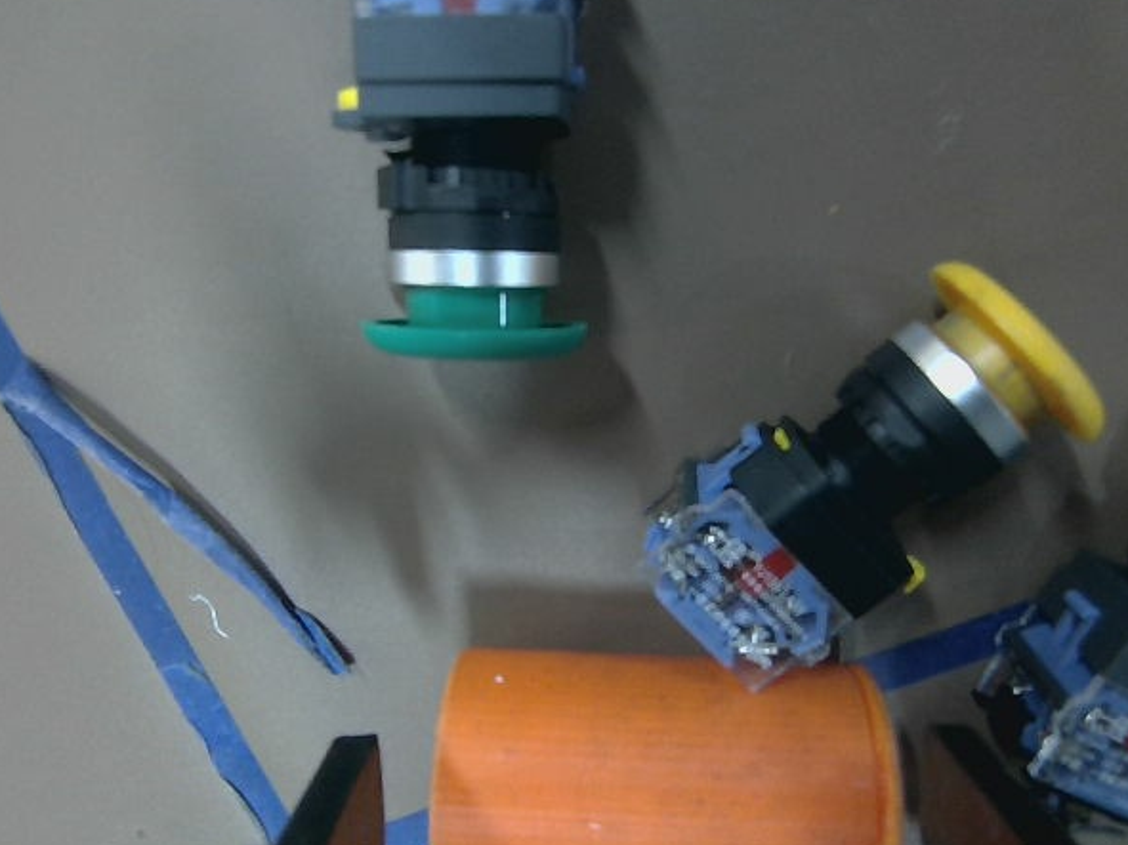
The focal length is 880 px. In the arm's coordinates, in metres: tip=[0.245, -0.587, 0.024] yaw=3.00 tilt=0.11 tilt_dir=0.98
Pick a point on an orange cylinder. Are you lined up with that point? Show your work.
Orange cylinder: pixel (668, 773)
Where the gripper would land: (644, 749)
Gap right in the picture ≈ 0.004 m
Gap up in the picture ≈ 0.001 m
Picture right, in the arm's axes = (cos(yaw), sin(yaw)) = (cos(3.00), sin(3.00)) = (-0.990, 0.141)
Picture up, in the arm's axes = (-sin(yaw), cos(yaw)) = (-0.141, -0.990)
Move = gap right × picture right + gap up × picture up = 0.004 × (-0.990, 0.141) + 0.001 × (-0.141, -0.990) = (-0.004, 0.000) m
Goal = tip + move = (0.245, -0.587) + (-0.004, 0.000) = (0.241, -0.587) m
Length of the move = √((-0.004)² + 0.000²) = 0.004 m
Lined up (within 0.02 m)? 0.004 < 0.02, so yes
